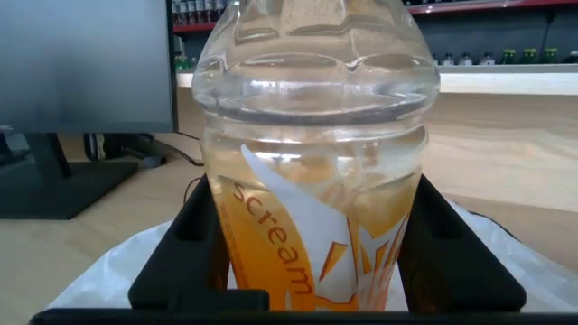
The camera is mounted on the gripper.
Report the depth value at the point at (477, 122). Report lengths in inches. Return JSON.
=> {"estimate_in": 14.9}
Report the depth value at the point at (451, 116). Report lengths in inches. Return JSON.
=> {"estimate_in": 15.4}
Report the depth value at the point at (438, 29). Report lengths in inches. Return JSON.
=> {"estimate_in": 64.0}
Report the depth value at the point at (536, 169). Report lengths in inches. Return JSON.
=> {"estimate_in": 14.6}
Report the depth value at the point at (146, 152). Report lengths in inches. Return JSON.
=> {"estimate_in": 23.2}
